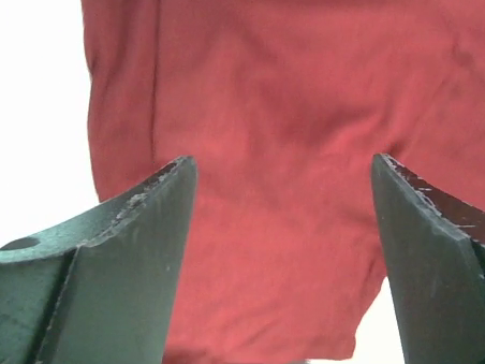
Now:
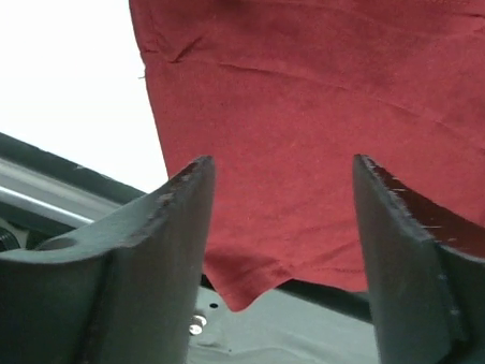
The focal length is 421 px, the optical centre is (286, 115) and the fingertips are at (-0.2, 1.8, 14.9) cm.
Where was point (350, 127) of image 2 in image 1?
[256, 236]
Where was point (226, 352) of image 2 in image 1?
out of view
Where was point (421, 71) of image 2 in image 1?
[300, 192]
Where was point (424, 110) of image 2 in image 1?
[306, 217]
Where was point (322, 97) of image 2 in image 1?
[234, 218]
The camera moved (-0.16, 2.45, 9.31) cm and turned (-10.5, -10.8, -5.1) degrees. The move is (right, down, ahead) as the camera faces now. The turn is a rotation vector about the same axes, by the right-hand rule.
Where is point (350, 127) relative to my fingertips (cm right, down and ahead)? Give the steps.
Same point in image 1: (256, 236)
Lens distortion: small
Corrected for the turn = (256, 236) rotated by (10.5, 10.8, 5.1) degrees = (328, 156)
Shift in y = 156 - 127 = 29 px
Pixels from centre = 156 - 115 = 41 px
Depth = (focal length * move down - pixels from centre * move ahead) / shift = (421 * 2.45 - 41 * 9.31) / 29 = (1031.45 - 381.71) / 29 = 649.74 / 29 = 22.4 cm
Right of the camera = (x - centre x) * depth / focal length = (350 - 286) * 22.4 / 421 = 3.4 cm
Down from the camera = (y - centre y) * depth / focal length = (127 - 115) * 22.4 / 421 = 0.6 cm
Offset = (right, down, depth) - fingertips = (3.4, 0.6, 22.4) - (-0.2, 1.8, 14.9) = (3.6, -1.2, 7.5) cm
Between the fingers? no
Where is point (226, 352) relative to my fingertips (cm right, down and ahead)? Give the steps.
Same point in image 1: out of view, so can't triangulate
Estimated depth ≈ 32.7 cm
Right of the camera ≈ -4.7 cm
Down from the camera ≈ 18.7 cm
Offset = (right, down, depth) - fingertips = (-4.7, 18.7, 32.7) - (-0.2, 1.8, 14.9) = (-4.5, 16.9, 17.8) cm
Between the fingers? no
